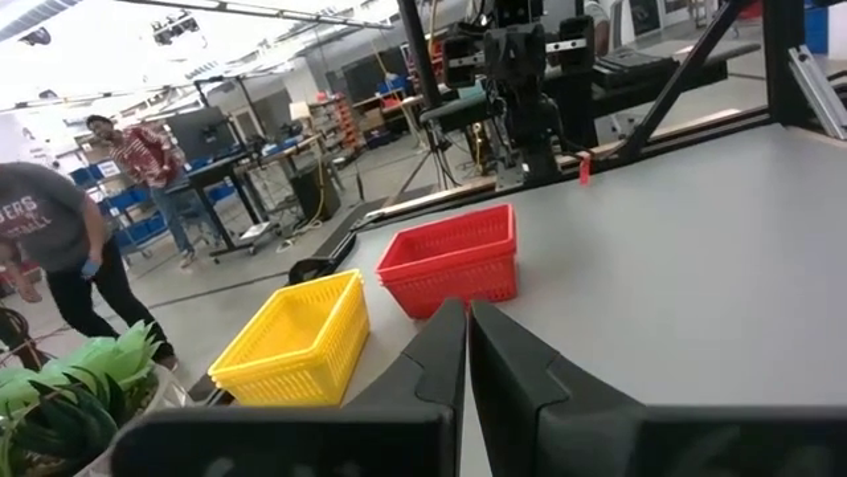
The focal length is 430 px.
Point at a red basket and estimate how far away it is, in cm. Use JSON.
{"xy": [447, 259], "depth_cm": 46.8}
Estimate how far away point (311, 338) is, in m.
0.56
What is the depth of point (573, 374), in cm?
6.7
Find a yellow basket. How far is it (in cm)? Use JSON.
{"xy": [286, 363], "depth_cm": 40.0}
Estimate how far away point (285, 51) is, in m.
4.55
